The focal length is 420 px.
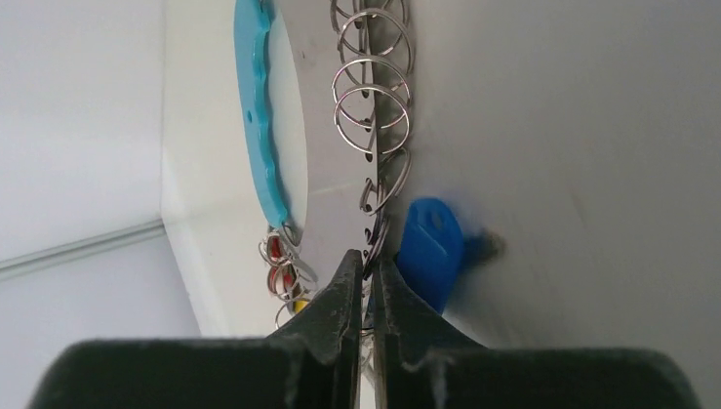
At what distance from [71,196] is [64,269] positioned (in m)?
0.320

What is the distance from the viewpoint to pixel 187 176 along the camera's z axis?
465mm

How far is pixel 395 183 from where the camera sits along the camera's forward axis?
131 mm

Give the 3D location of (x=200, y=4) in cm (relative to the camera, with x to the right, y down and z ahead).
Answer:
(-10.0, -12.5, 26.5)

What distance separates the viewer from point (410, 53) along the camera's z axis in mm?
112

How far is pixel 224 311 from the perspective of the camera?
51.5 cm

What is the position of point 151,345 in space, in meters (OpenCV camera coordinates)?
(-0.017, 0.011, 0.034)

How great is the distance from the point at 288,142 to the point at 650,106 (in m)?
0.152

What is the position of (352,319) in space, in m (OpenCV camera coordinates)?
(-0.002, 0.024, 0.088)

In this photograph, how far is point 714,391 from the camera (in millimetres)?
71

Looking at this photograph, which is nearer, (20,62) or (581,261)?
(581,261)

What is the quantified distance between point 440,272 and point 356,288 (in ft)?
0.083

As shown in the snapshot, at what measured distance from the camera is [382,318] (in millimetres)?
87

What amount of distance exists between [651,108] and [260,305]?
318 mm

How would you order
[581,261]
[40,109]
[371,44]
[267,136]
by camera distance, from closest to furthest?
1. [581,261]
2. [371,44]
3. [267,136]
4. [40,109]

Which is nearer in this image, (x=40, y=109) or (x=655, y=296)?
(x=655, y=296)

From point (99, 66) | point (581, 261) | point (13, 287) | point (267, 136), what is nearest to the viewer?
point (581, 261)

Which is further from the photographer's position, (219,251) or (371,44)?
(219,251)

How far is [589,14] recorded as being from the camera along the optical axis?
7.4 centimetres

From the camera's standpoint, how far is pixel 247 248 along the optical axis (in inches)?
12.99

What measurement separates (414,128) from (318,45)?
53 mm

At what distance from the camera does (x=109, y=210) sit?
724mm
